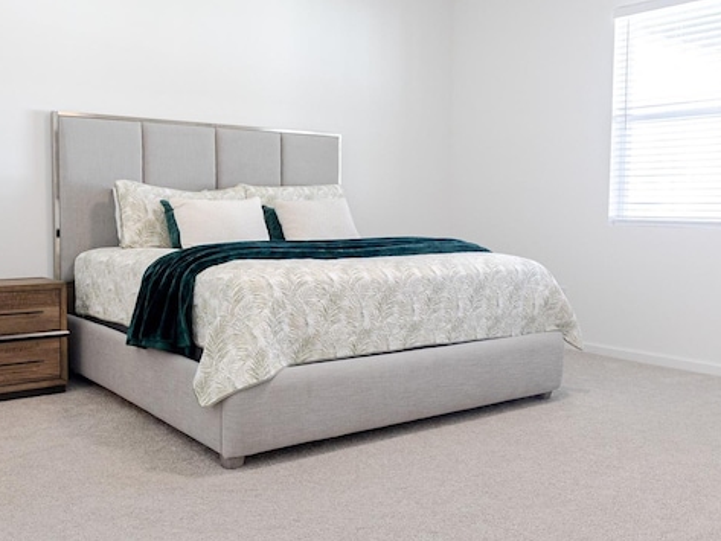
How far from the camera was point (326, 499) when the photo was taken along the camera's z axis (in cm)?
253

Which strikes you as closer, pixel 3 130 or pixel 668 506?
pixel 668 506

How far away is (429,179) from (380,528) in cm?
404

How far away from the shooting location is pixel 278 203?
4.60 m

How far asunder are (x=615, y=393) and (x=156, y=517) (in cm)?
252

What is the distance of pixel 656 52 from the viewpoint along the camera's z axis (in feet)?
15.6

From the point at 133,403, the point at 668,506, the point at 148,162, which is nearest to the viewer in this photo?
the point at 668,506

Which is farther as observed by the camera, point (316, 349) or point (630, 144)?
point (630, 144)

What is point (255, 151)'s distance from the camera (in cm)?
498

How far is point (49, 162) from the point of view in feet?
14.0

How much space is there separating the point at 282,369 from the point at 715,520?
1.50 metres

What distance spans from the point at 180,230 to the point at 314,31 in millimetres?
1947

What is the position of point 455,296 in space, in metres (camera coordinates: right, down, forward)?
(0.41, 0.11, 3.42)

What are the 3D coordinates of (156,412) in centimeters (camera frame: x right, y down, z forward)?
(-84, 58, 324)

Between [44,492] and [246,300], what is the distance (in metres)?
0.90

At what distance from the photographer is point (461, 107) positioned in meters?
6.04

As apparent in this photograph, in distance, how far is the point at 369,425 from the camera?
10.3 ft

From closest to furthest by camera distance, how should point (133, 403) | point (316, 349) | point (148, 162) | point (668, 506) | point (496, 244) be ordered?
point (668, 506)
point (316, 349)
point (133, 403)
point (148, 162)
point (496, 244)

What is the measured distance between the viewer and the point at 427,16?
5.92 meters

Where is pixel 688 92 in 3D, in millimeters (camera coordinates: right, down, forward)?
(1925, -1048, 4584)

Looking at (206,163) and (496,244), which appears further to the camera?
(496,244)

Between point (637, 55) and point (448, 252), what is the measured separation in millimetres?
2068

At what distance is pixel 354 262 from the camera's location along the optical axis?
10.8ft
